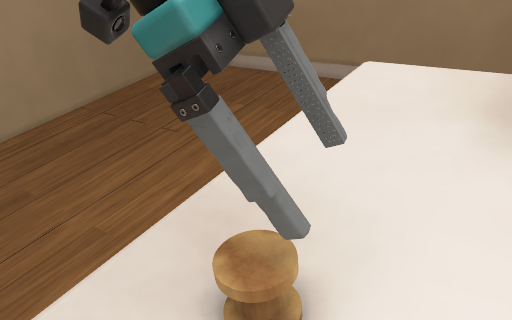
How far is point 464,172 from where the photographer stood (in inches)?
16.51

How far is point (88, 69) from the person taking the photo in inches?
110.87

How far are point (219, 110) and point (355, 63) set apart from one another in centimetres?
257.8

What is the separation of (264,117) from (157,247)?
2.00 metres

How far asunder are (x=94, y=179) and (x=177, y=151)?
416 millimetres

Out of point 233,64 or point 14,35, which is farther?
point 233,64

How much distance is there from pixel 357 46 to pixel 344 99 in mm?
2117

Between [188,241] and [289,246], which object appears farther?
[188,241]

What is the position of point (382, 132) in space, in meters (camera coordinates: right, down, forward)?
(0.155, -0.034, 0.510)

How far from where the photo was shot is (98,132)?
242.7cm

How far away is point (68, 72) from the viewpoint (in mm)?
2707

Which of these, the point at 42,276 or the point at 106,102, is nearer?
the point at 42,276

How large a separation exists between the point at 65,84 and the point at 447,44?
7.651 ft

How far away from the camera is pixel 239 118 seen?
237.0cm

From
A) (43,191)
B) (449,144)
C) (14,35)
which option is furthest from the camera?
(14,35)

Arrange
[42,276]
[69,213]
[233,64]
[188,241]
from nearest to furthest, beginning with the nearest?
[188,241] < [42,276] < [69,213] < [233,64]

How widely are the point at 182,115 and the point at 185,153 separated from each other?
1.90 meters

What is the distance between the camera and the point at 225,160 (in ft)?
0.73

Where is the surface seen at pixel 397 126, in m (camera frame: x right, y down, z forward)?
(0.177, -0.042, 0.519)

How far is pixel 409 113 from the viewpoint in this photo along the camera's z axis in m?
0.55

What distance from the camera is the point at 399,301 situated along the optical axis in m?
0.29

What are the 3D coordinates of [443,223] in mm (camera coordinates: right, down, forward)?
(162, 55, 359)

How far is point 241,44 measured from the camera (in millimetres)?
217
